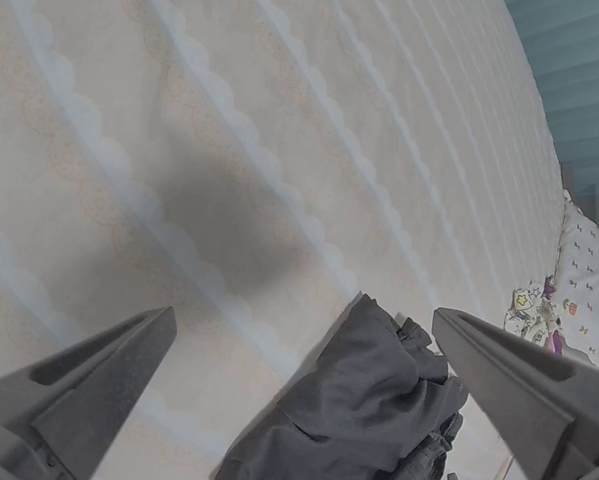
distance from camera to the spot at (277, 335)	19.4 centimetres
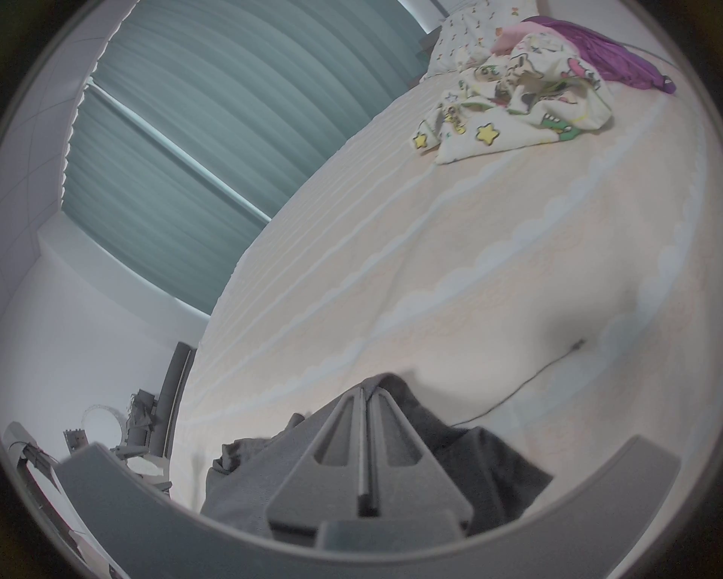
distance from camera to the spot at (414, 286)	13.4 centimetres
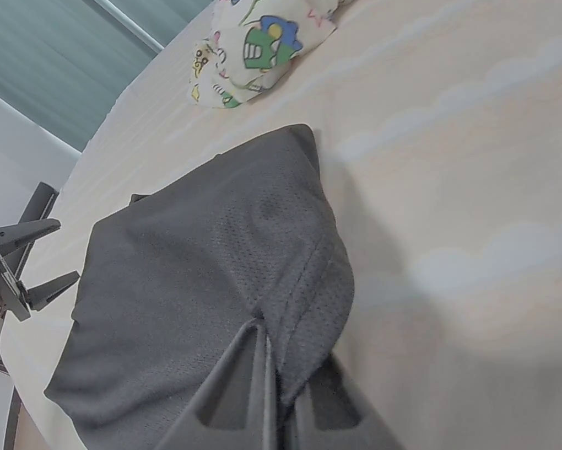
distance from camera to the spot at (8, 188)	178.6 centimetres
